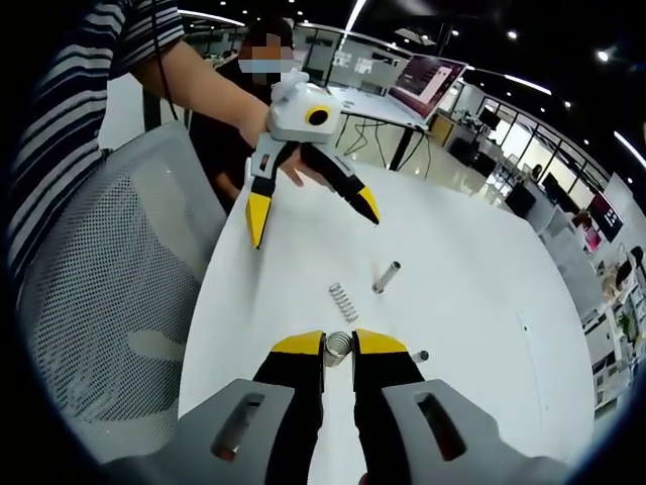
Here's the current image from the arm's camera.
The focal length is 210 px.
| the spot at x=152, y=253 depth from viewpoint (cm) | 17.0 |
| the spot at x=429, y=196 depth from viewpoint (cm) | 52.9 |
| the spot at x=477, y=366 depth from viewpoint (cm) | 22.3 |
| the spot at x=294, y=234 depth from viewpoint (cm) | 31.9 |
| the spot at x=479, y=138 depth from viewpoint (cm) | 366.2 |
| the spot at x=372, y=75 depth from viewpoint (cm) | 405.6 |
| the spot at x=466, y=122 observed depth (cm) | 382.6 |
